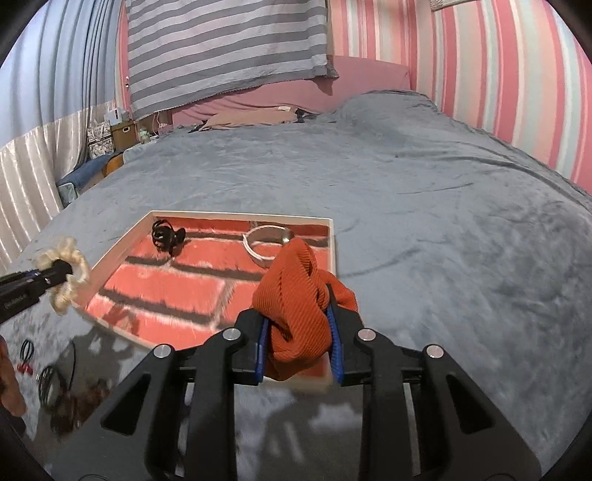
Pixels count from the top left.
**Question:** Along the viewing direction, how far away is the spot at <116, 349>, in inches? Answer in a sentence.
**Answer:** The spot at <116, 349> is at a depth of 6.9 in.

**Question:** Which of the spot at <408, 94> and the spot at <484, 243> is the camera farther from? Answer in a sentence.
**Answer:** Between the spot at <484, 243> and the spot at <408, 94>, the one that lies farther from the camera is the spot at <408, 94>.

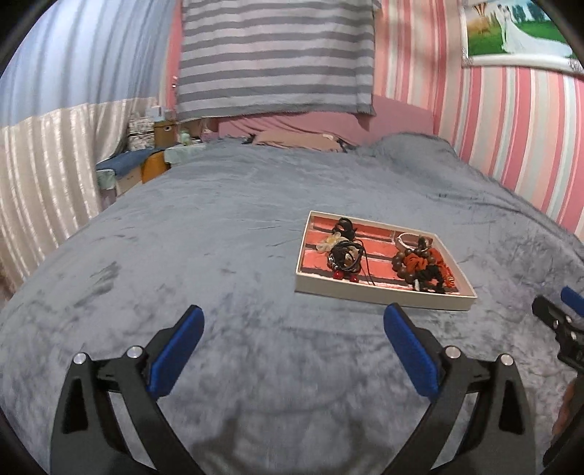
**Question:** Along the viewing direction, how far away is the spot at <315, 352>, in inches? Answer in a sentence.
**Answer:** The spot at <315, 352> is at a depth of 9.8 in.

**Question:** Which of the spot at <216, 106> and the spot at <177, 275> is the camera farther from? Answer in a sentence.
**Answer:** Between the spot at <177, 275> and the spot at <216, 106>, the one that lies farther from the camera is the spot at <216, 106>.

